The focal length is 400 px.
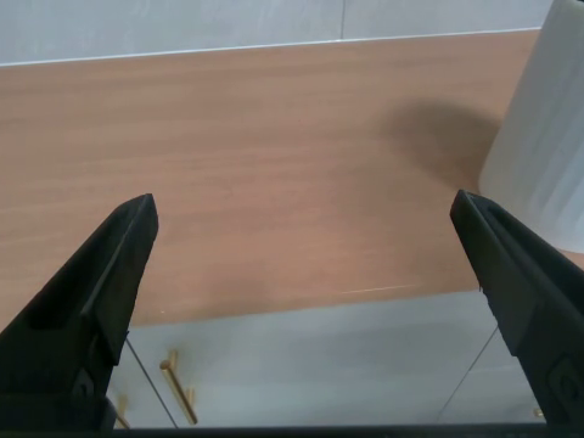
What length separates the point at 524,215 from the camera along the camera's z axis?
0.37 metres

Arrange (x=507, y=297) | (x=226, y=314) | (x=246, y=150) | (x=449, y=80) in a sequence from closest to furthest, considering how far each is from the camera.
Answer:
1. (x=507, y=297)
2. (x=226, y=314)
3. (x=246, y=150)
4. (x=449, y=80)

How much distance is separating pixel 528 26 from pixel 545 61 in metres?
0.59

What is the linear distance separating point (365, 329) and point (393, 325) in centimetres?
2.8

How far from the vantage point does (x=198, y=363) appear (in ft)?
1.33

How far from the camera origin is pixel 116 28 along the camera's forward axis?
678 mm

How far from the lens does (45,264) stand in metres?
0.34

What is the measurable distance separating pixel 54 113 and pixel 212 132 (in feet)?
0.76

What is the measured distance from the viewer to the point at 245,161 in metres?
0.46

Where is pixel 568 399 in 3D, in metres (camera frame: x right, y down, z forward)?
(0.057, 0.037, 0.080)

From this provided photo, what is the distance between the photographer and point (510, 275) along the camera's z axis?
0.10 m

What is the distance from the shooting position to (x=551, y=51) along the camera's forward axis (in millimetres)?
319

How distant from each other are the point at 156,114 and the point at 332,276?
34.8 cm

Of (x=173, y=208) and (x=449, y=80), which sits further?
(x=449, y=80)

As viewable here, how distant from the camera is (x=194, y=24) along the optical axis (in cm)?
69.4

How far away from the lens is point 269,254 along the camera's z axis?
1.155 ft

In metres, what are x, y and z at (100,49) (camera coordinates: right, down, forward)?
(-0.344, -0.305, 0.696)

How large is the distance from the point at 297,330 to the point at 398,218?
0.15 meters

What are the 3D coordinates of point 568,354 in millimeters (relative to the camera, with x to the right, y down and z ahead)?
(57, 28, 81)

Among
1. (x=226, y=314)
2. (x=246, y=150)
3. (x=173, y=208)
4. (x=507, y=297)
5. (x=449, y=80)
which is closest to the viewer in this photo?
(x=507, y=297)

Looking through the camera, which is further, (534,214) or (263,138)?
(263,138)

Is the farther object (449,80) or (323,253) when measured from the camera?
(449,80)

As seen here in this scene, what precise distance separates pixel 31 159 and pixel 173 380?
306mm
